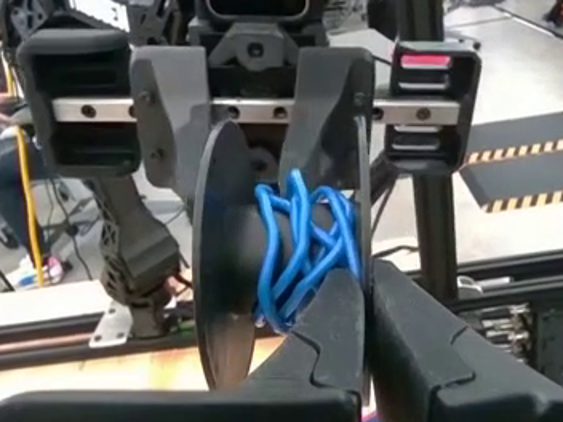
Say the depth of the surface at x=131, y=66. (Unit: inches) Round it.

8

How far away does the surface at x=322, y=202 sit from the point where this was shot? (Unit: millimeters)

125

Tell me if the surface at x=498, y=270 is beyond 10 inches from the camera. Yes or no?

yes

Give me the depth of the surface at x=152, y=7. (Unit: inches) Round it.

13

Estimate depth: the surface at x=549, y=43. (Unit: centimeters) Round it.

424

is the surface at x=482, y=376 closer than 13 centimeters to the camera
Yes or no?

yes

